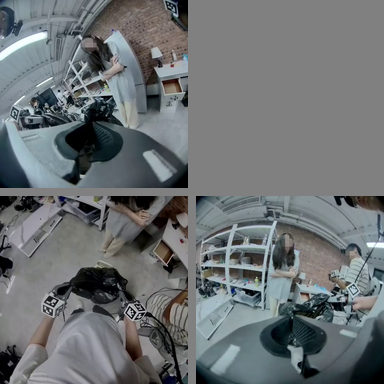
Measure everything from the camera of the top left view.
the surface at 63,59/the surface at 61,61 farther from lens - The surface at 61,61
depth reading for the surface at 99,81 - 2.1m
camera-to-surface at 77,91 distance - 3.0m
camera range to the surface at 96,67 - 0.6m
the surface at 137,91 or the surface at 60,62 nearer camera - The surface at 137,91
